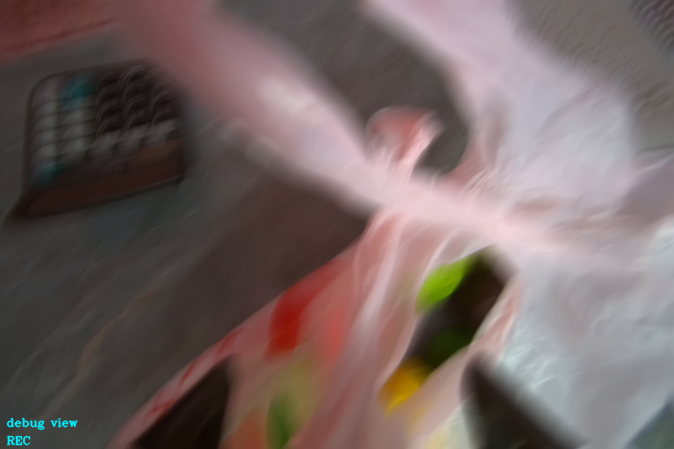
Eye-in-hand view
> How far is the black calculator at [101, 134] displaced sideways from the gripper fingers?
left by 211 millimeters
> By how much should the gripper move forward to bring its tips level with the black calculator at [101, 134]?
172 millimeters
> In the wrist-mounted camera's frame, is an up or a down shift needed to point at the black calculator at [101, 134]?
up
